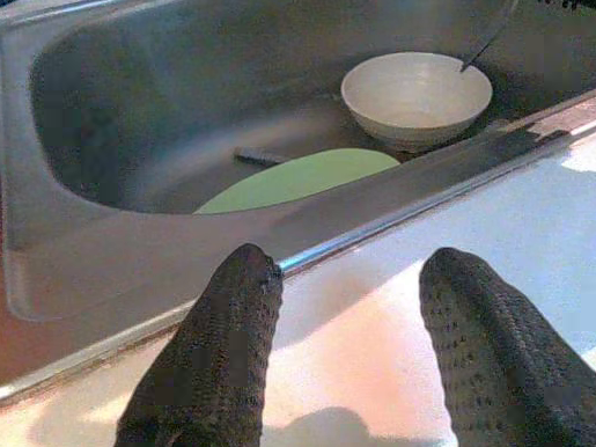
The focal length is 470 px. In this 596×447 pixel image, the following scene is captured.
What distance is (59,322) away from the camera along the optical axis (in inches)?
5.73

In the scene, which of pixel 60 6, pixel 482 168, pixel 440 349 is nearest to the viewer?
pixel 440 349

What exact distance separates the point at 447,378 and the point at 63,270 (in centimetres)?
13.8

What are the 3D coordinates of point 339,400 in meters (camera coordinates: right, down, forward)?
(0.011, 0.047, 0.123)

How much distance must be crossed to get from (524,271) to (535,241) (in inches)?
0.61

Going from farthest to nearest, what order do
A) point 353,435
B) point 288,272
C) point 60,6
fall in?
1. point 60,6
2. point 288,272
3. point 353,435

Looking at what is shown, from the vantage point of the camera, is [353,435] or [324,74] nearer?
[353,435]

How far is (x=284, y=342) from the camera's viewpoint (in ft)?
0.448

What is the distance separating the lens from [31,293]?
0.158 m

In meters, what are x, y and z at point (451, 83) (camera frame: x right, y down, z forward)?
(0.175, -0.158, 0.532)

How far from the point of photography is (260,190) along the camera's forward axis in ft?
1.546

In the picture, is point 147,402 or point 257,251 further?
point 257,251

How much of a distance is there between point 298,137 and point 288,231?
38.9cm

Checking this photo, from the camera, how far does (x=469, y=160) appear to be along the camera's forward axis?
193mm

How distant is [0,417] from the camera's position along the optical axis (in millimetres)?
125

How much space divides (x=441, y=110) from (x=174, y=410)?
1.633 feet

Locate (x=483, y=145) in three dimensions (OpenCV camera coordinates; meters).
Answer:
(0.080, -0.033, 0.201)

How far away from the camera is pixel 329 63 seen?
557mm

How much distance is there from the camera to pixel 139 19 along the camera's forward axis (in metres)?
0.438

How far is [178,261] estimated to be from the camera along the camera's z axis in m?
0.164

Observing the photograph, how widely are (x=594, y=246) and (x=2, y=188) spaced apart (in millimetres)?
242

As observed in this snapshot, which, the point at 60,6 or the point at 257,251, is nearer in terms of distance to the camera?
the point at 257,251

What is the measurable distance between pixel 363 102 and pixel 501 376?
1.591ft
